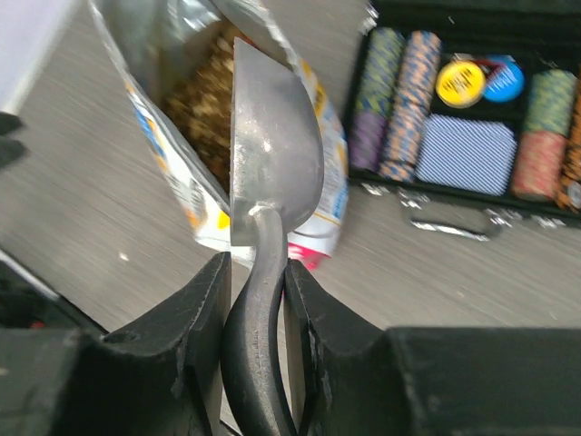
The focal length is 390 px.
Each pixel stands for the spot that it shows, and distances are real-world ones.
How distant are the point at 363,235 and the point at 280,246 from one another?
37.8cm

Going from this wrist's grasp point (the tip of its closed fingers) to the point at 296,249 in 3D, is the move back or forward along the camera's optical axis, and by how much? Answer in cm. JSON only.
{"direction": "forward", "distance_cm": 20.9}

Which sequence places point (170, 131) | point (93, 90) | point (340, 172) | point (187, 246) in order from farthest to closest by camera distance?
point (93, 90)
point (187, 246)
point (340, 172)
point (170, 131)

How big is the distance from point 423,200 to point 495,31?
0.703 feet

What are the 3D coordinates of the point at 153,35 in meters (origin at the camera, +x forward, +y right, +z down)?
(0.326, -0.117, -0.155)

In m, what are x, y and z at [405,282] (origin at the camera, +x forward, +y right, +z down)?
(0.483, 0.138, 0.077)

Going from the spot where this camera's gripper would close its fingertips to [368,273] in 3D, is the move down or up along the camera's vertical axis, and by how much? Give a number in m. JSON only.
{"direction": "down", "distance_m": 0.052}

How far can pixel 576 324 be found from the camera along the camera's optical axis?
0.447 metres

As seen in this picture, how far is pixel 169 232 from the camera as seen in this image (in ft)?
1.791

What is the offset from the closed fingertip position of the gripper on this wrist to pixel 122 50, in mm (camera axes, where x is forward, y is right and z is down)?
(141, -115, -145)

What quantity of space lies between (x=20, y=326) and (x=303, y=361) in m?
0.588

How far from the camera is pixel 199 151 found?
0.397 m

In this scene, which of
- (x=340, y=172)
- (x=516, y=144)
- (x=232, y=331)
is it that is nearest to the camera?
(x=232, y=331)

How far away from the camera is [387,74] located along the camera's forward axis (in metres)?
0.476

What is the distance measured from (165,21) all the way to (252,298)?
304 mm

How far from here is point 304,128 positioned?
16.0cm

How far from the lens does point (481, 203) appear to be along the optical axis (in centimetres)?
44.6

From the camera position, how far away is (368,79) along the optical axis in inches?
18.94

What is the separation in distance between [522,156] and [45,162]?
2.180 ft

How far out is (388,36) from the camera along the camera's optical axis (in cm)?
48.1

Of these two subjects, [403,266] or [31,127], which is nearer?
[403,266]

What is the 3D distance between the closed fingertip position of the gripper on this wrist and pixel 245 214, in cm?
1.9

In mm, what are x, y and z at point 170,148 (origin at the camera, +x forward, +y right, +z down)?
(298, -93, -54)

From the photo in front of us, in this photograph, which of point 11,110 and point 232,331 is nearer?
point 232,331

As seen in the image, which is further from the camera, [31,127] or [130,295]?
[31,127]

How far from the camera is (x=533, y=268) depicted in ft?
1.514

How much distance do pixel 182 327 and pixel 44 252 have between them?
61.7cm
